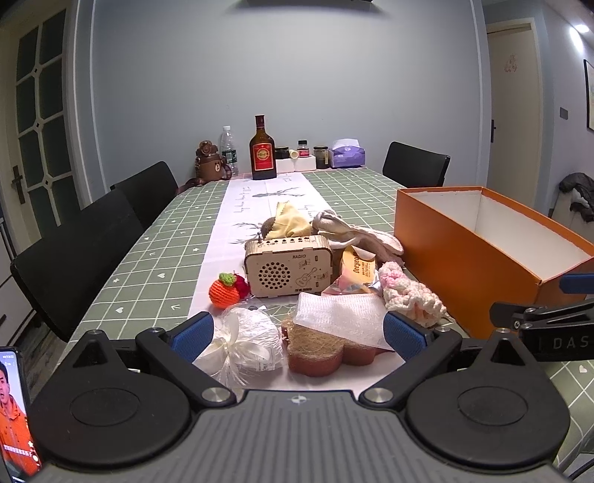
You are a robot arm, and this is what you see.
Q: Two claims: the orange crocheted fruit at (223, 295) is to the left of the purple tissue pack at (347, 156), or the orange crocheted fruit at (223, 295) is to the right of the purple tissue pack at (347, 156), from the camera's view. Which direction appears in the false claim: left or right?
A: right
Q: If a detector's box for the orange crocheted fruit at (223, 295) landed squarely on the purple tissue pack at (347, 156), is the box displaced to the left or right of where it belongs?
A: right
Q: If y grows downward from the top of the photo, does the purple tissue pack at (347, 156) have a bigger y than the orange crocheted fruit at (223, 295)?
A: no
